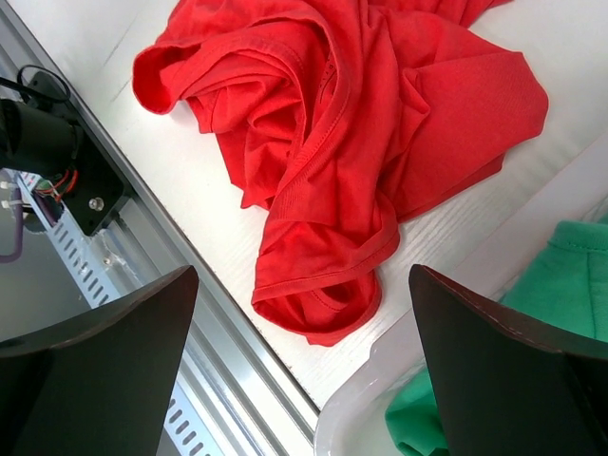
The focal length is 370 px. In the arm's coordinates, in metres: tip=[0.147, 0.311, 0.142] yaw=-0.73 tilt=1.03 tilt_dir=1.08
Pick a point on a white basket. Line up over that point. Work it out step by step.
White basket: at (351, 427)
Going straight down, the gripper lands at: (357, 273)
Error right in the image ≈ 0.011 m
Error up in the image ≈ -0.069 m
Image right, in the arm's axes = (cos(yaw), sin(yaw)) = (cos(-0.73), sin(-0.73)) = (0.745, -0.667)
Image up, in the arm's axes = (-sin(yaw), cos(yaw)) = (0.667, 0.745)
Move = error right × image right + error up × image up = 0.011 × (0.745, -0.667) + (-0.069) × (0.667, 0.745) = (-0.038, -0.059) m
Target = tip + move = (0.147, 0.311) + (-0.038, -0.059) = (0.109, 0.252) m
Distance to move = √((-0.038)² + (-0.059)²) = 0.070 m
Lined up before moving (within 0.02 m)? 0.070 ≥ 0.02, so no
